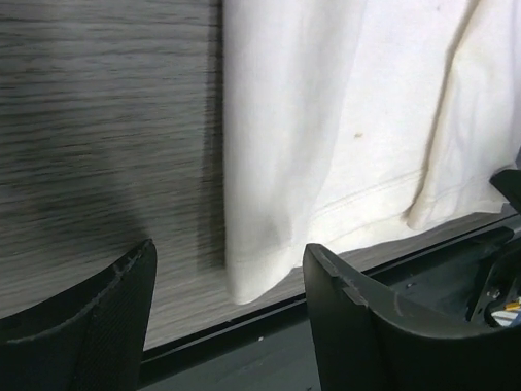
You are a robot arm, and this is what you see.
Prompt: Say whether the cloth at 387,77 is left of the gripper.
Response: No.

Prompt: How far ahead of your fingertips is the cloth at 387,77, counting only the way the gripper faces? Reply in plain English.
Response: Close to 7.8 centimetres.

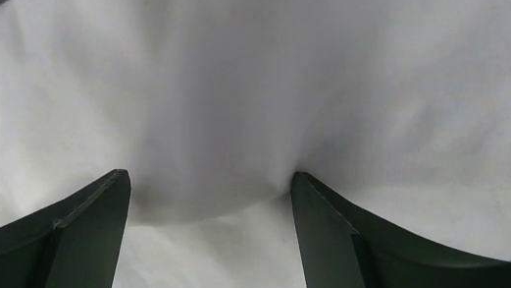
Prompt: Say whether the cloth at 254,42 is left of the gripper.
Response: No.

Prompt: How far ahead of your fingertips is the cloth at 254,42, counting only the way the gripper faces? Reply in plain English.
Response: Close to 3.0 centimetres.

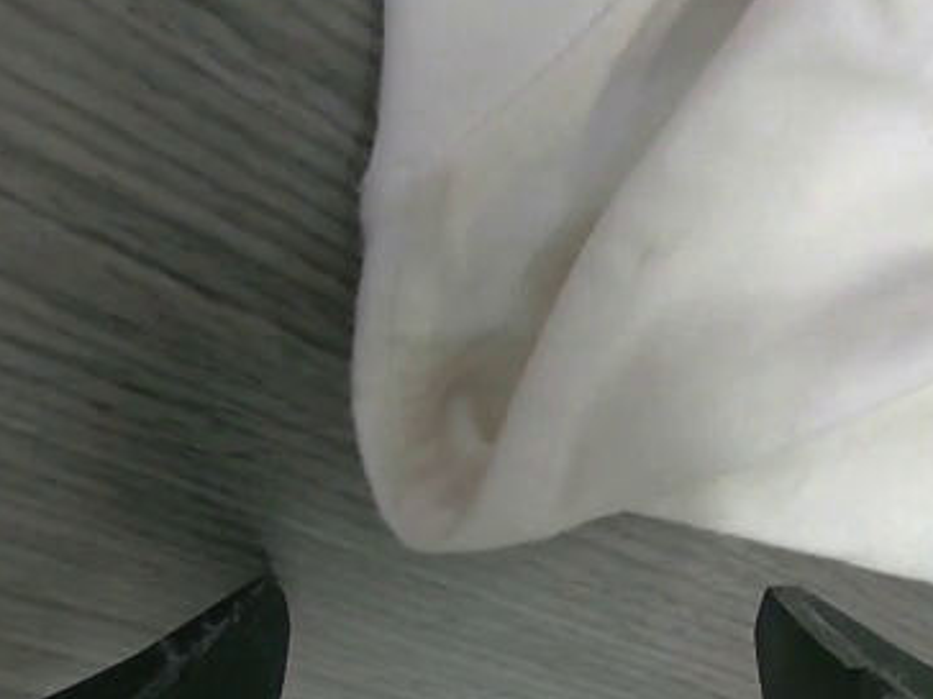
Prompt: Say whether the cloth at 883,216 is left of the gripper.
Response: No.

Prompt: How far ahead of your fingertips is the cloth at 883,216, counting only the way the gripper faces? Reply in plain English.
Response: Close to 5.0 centimetres.

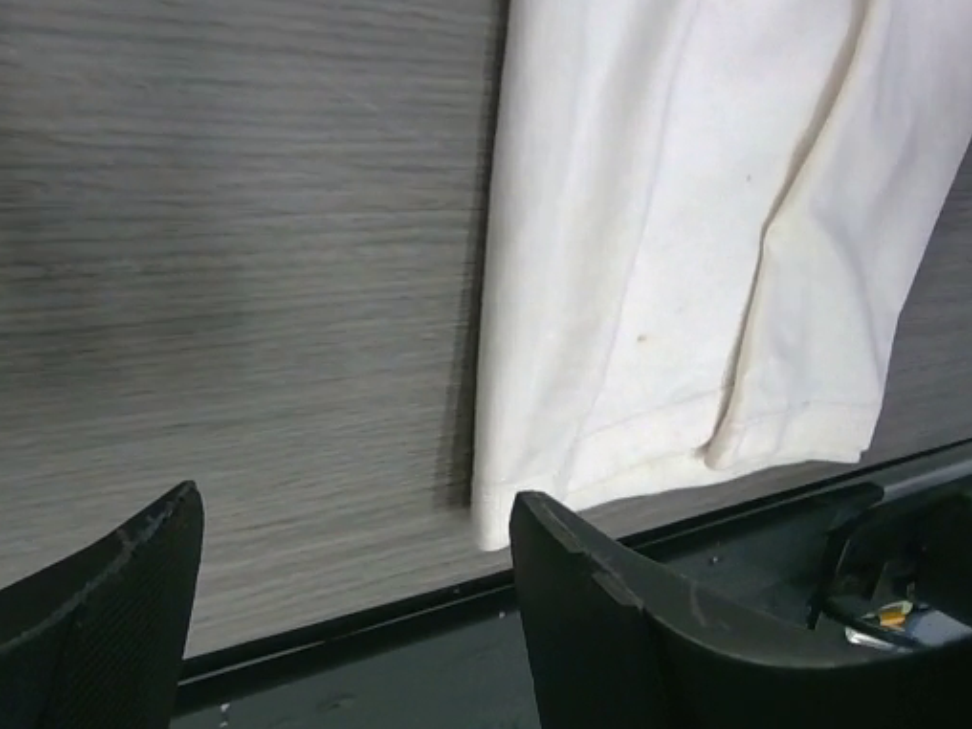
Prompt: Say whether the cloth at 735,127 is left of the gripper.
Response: No.

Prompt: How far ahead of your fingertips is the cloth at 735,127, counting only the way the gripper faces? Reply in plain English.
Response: Close to 14.7 centimetres.

